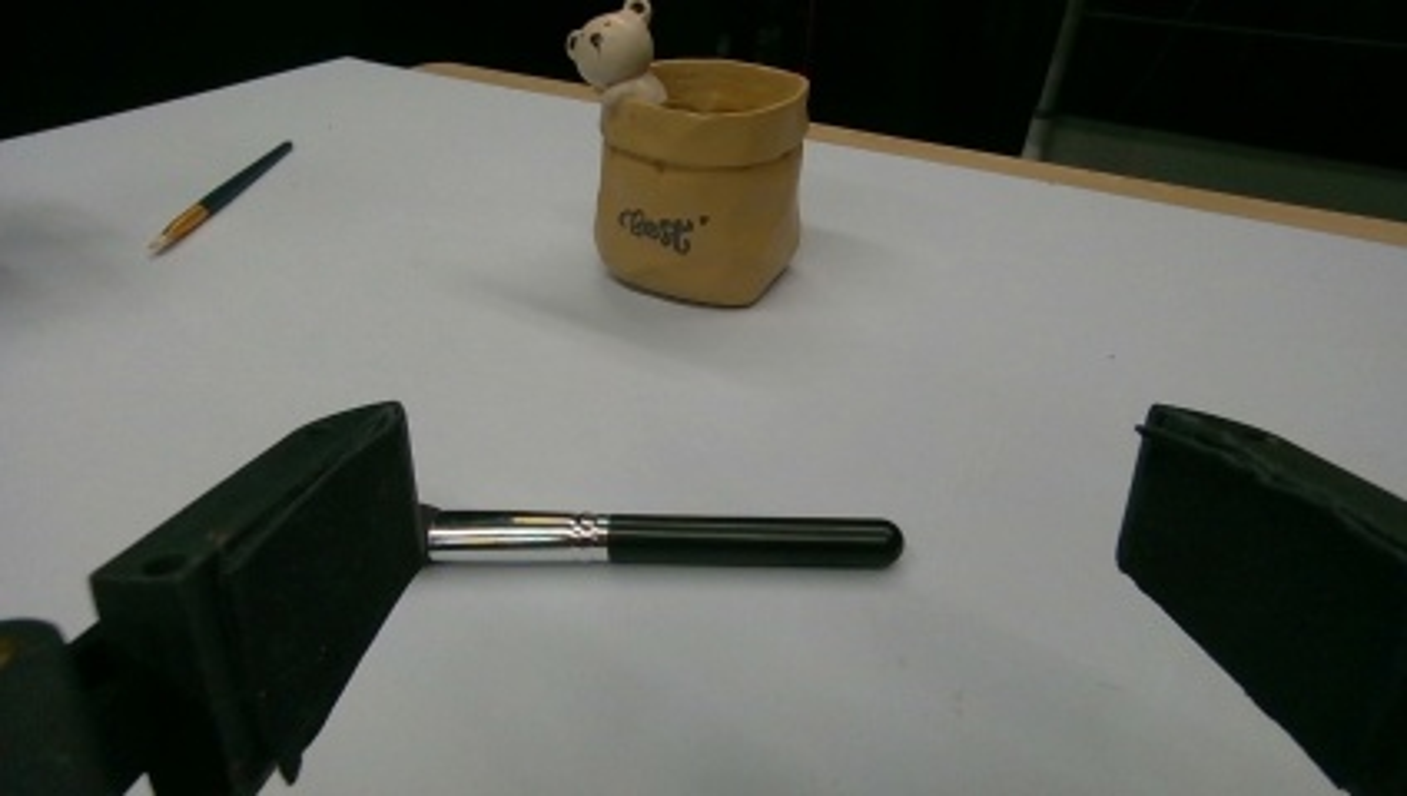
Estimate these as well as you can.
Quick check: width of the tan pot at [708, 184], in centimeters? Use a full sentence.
Width-wise, the tan pot at [708, 184] comes in at 7.4 cm.
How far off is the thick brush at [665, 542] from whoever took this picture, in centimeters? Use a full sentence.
The z-distance from the camera to the thick brush at [665, 542] is 17.9 cm.
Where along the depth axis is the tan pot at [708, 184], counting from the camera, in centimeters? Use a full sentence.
Measured from the camera, the tan pot at [708, 184] is 25.4 cm away.
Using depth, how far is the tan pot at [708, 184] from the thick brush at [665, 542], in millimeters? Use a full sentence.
From the tan pot at [708, 184] to the thick brush at [665, 542] it is 134 mm.
